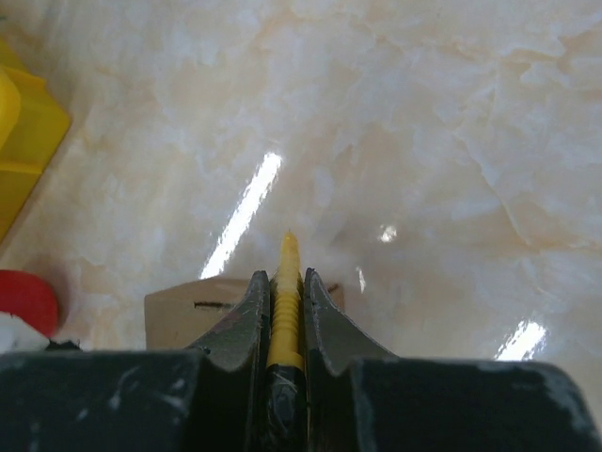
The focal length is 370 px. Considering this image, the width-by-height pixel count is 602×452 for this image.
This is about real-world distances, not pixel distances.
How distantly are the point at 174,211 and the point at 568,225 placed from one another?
0.817ft

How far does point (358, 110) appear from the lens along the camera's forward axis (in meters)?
0.225

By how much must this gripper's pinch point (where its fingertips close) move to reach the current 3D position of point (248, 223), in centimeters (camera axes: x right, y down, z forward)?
(-3.2, -2.4, 10.5)

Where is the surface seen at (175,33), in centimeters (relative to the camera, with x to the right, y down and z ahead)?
(-9.3, -14.4, 27.0)

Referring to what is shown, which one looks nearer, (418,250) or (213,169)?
(418,250)

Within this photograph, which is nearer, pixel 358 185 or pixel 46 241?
pixel 358 185

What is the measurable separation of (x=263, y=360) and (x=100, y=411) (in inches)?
2.29

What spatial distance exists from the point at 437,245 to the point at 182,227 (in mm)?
178

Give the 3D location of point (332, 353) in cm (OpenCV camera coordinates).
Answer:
(0.6, 2.5, 7.4)

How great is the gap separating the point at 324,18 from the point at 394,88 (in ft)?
0.213

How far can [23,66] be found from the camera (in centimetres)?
32.2

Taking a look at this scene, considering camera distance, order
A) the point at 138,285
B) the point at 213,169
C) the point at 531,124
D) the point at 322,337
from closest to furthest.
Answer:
the point at 322,337, the point at 531,124, the point at 213,169, the point at 138,285

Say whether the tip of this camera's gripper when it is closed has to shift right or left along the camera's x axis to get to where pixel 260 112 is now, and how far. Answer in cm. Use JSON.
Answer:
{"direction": "left", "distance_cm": 2.4}

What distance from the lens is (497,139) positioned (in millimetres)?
199

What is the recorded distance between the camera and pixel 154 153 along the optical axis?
28.0cm

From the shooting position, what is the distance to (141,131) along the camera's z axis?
0.931 feet

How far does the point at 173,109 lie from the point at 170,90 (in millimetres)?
14

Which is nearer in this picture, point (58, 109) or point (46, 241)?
point (58, 109)

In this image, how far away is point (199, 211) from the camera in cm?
26.7

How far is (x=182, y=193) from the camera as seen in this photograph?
0.892ft

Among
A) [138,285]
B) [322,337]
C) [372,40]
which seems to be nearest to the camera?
[322,337]

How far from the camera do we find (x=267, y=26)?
244 mm

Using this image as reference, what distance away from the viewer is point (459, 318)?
209mm

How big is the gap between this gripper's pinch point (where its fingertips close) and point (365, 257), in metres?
0.089

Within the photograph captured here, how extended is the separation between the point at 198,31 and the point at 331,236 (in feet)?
0.579

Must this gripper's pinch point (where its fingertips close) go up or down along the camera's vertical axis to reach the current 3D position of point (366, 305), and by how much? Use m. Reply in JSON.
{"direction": "down", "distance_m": 0.027}

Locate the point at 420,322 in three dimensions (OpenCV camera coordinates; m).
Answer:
(0.071, 0.055, 0.216)
